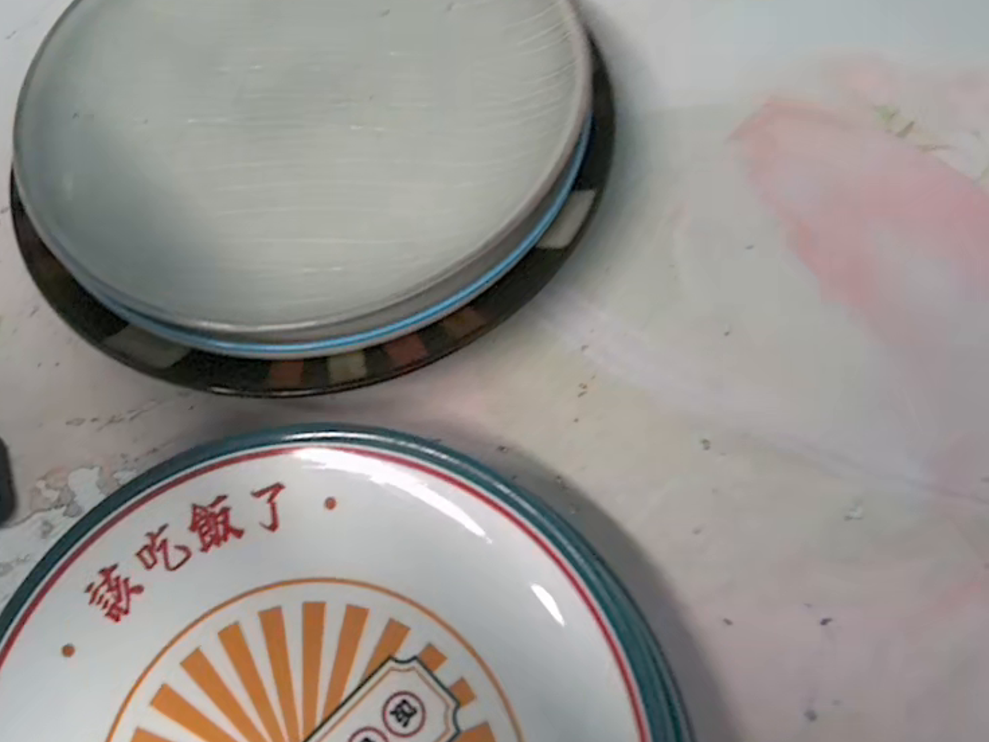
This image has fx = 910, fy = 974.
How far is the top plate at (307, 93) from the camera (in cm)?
32.5
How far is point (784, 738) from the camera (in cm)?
25.1
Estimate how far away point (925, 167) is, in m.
0.335
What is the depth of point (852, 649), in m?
0.260
